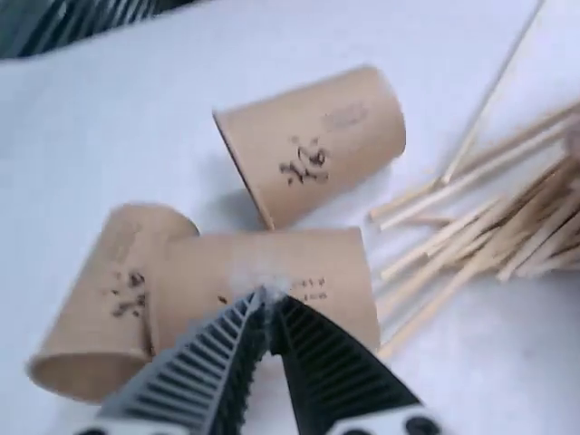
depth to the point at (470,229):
19.7cm
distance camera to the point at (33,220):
34.3cm
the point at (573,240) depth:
18.3cm
